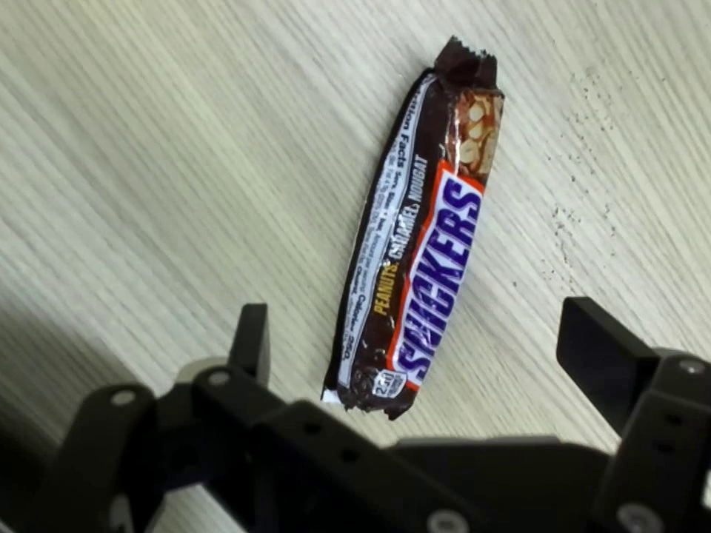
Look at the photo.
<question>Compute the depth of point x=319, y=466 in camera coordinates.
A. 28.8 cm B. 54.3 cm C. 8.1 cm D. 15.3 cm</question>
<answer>C.</answer>
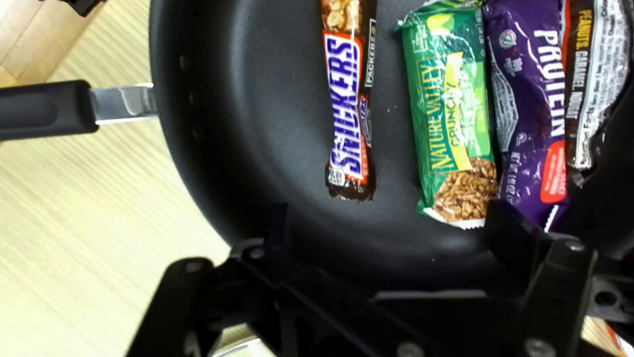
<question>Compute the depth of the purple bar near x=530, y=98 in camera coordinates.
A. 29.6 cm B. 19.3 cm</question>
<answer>B.</answer>
